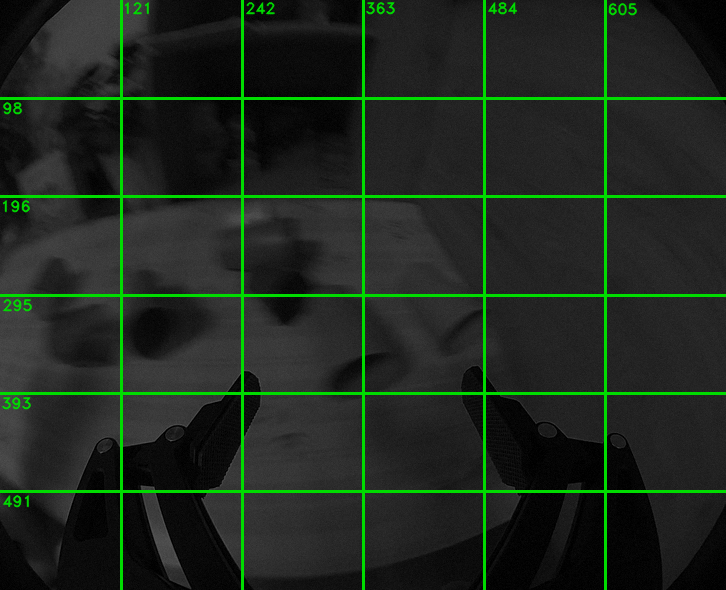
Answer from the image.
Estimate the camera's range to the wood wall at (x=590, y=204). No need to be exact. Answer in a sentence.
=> That's 178 millimetres.
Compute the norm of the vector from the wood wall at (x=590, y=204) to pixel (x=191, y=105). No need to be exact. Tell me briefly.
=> About 783 millimetres.
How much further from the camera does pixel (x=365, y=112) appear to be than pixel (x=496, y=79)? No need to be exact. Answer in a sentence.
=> Pixel (x=365, y=112) is farther by 193 millimetres.
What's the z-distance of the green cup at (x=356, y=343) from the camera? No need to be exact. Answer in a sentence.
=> The camera is 230 millimetres from the green cup at (x=356, y=343).
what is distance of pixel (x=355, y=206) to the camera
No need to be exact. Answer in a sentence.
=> The camera is 524 millimetres from pixel (x=355, y=206).
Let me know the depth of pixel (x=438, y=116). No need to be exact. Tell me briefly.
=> Roughly 425 millimetres from the viewpoint.
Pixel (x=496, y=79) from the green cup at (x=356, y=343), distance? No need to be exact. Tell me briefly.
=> Just about 384 millimetres.
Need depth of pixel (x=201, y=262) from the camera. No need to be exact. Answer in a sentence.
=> The camera is 369 millimetres from pixel (x=201, y=262).
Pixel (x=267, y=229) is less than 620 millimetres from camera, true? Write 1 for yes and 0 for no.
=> 1
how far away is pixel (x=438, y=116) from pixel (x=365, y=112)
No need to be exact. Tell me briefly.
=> approx 138 millimetres
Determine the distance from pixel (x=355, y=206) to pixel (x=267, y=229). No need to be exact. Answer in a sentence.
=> It comes to 245 millimetres.
